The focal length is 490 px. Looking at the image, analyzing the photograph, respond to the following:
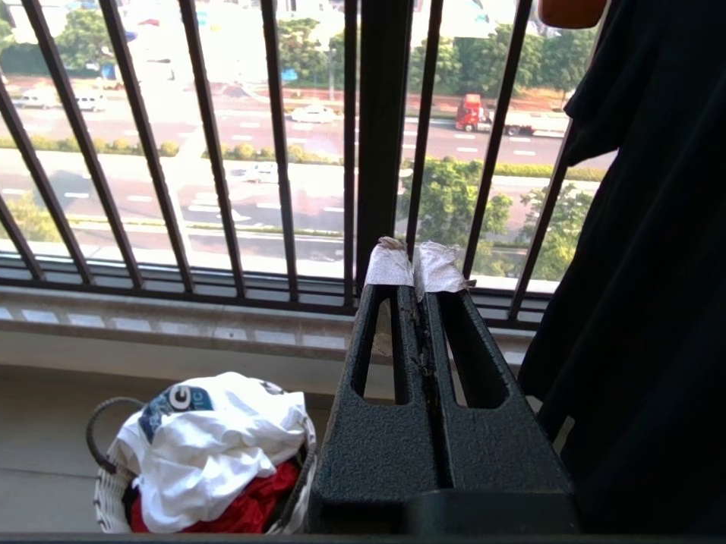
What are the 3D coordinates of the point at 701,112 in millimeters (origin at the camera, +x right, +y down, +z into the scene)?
(274, -129, 396)

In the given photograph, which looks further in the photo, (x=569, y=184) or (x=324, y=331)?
(x=324, y=331)

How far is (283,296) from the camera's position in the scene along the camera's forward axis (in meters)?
1.212

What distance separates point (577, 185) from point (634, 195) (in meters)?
0.501

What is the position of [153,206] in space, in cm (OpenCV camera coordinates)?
(-46.2, -14.3, 109.9)

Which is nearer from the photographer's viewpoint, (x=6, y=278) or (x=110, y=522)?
(x=110, y=522)

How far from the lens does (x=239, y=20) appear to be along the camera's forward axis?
80.3cm

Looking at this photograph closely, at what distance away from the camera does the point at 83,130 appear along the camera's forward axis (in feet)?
3.148

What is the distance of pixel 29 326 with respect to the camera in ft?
4.022

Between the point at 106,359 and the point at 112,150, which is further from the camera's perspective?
the point at 106,359

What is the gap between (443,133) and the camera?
90.7 centimetres

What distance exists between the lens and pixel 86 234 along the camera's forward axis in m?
1.184

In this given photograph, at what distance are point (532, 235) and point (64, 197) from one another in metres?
1.027

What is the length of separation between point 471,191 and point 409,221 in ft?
0.458

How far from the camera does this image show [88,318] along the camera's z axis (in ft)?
4.036

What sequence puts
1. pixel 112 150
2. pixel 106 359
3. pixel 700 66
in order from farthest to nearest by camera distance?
pixel 106 359 → pixel 112 150 → pixel 700 66

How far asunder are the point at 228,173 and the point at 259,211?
0.110 m

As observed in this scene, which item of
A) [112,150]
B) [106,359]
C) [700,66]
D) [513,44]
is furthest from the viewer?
[106,359]

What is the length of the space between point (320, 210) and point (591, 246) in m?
0.641

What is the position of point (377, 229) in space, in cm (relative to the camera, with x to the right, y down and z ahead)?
(3.0, -9.1, 107.3)

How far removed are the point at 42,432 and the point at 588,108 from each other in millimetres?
1461

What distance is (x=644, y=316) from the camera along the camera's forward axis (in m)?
0.490

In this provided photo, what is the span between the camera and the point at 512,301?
45.14 inches
